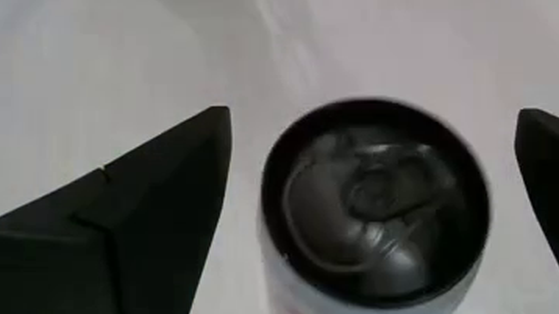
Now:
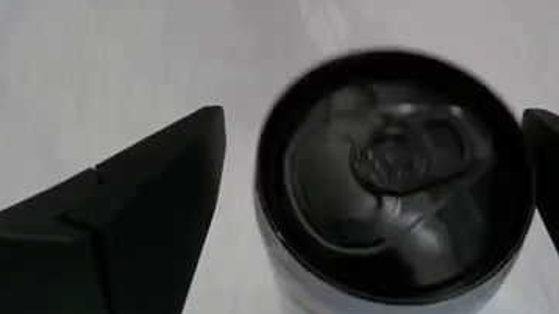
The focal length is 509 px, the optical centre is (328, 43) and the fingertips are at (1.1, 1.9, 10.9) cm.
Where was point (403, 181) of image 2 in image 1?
[383, 209]
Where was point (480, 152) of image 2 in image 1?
[444, 182]
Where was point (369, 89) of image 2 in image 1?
[349, 133]
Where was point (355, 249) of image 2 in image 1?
[344, 266]
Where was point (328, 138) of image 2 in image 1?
[317, 175]
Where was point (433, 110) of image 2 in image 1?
[404, 148]
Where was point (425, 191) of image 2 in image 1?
[399, 217]
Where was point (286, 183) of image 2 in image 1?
[286, 214]
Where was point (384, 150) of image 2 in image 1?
[366, 184]
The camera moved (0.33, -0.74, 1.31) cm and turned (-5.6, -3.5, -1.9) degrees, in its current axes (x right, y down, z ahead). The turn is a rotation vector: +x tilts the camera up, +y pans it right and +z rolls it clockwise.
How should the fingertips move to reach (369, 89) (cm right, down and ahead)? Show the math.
Same point in image 1: (349, 133)
Lens distortion: small
Corrected for the turn = (349, 133) rotated by (5.6, 3.5, 1.9) degrees = (378, 84)
Disparity in x = 378 − 369 = 9 px, too small to triangulate
Estimated depth ≈ 10.8 cm
Right of the camera = (x − centre x) × depth ÷ focal length = (369 − 328) × 10.8 ÷ 509 = 0.9 cm
Down from the camera = (y − centre y) × depth ÷ focal length = (89 − 43) × 10.8 ÷ 509 = 1.0 cm
Offset = (right, down, depth) − fingertips = (0.9, 1.0, 10.8) − (1.1, 1.9, 10.9) = (-0.2, -0.9, -0.1) cm
Between the fingers? yes
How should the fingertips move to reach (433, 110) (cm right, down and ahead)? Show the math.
Same point in image 1: (404, 148)
Lens distortion: small
Corrected for the turn = (404, 148) rotated by (5.6, 3.5, 1.9) degrees = (432, 101)
Disparity in y = 101 − 110 = -9 px, too small to triangulate
Estimated depth ≈ 10.5 cm
Right of the camera = (x − centre x) × depth ÷ focal length = (433 − 328) × 10.5 ÷ 509 = 2.2 cm
Down from the camera = (y − centre y) × depth ÷ focal length = (110 − 43) × 10.5 ÷ 509 = 1.4 cm
Offset = (right, down, depth) − fingertips = (2.2, 1.4, 10.5) − (1.1, 1.9, 10.9) = (1.1, -0.5, -0.4) cm
Between the fingers? yes
